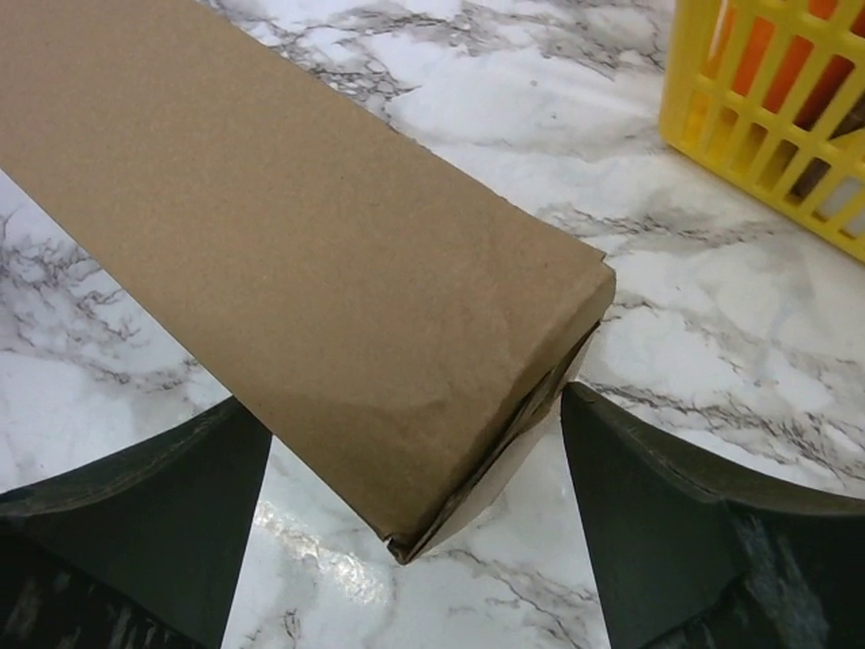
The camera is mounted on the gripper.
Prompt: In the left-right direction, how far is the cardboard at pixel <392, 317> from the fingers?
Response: The left-right offset of the cardboard at pixel <392, 317> with respect to the end effector is 4 millimetres left.

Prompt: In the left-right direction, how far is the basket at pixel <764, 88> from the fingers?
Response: The left-right offset of the basket at pixel <764, 88> with respect to the end effector is 139 millimetres right.

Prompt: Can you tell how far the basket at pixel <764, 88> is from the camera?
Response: The camera is separated from the basket at pixel <764, 88> by 211 millimetres.

